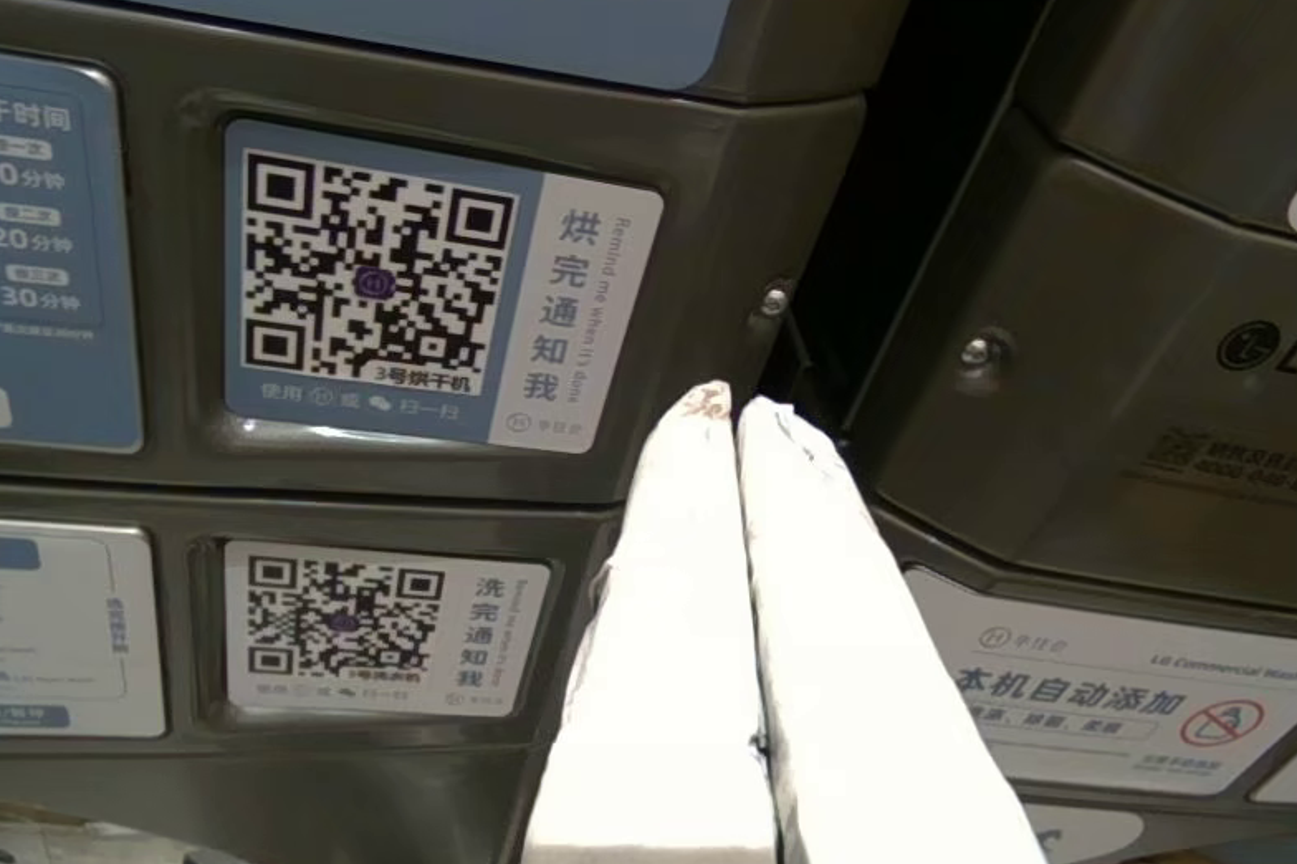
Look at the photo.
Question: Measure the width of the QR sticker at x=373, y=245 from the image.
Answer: 6.1 centimeters

